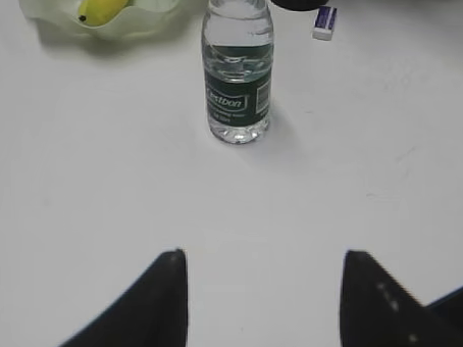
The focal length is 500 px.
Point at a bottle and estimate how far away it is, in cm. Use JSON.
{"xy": [238, 67], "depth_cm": 38.1}
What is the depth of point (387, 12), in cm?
59.0
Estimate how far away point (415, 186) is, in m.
0.430
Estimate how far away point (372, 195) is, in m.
0.423
